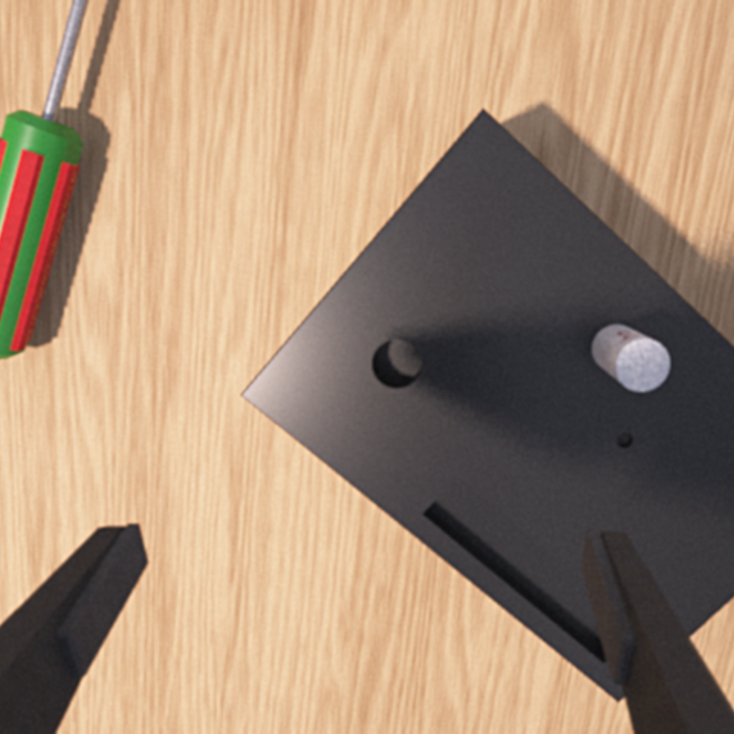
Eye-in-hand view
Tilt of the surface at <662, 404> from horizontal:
0 deg
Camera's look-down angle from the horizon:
77 deg
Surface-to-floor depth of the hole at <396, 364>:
0.009 m
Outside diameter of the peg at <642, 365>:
0.013 m
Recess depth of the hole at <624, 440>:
0.003 m
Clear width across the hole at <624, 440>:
0.005 m
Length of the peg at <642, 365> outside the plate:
0.023 m
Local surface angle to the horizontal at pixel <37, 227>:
53 deg
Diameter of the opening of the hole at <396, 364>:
0.014 m
